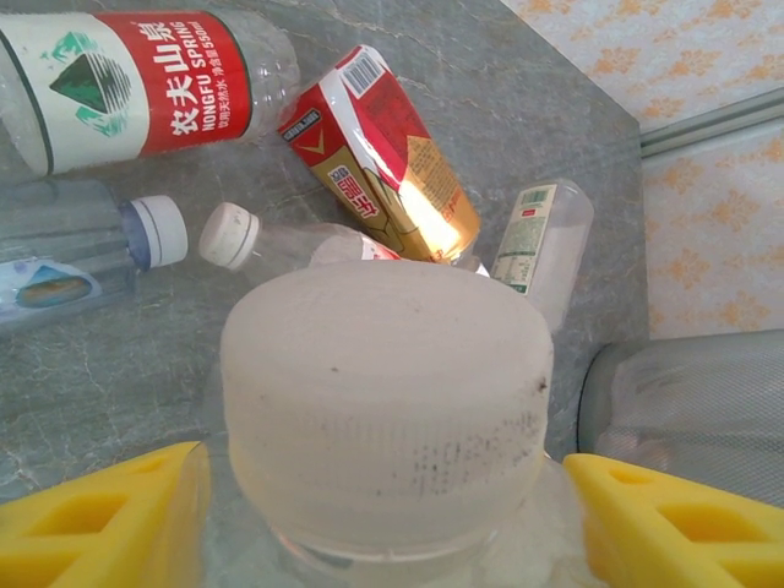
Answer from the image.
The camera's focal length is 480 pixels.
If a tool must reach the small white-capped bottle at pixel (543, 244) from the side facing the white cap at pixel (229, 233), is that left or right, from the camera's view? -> Left.
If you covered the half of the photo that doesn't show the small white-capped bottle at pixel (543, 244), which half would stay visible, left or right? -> Right.
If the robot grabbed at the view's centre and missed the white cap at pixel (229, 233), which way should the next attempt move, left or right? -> Left.
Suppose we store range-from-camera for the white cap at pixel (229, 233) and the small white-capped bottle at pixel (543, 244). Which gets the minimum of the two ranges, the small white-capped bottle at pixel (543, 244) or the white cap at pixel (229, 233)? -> The white cap.
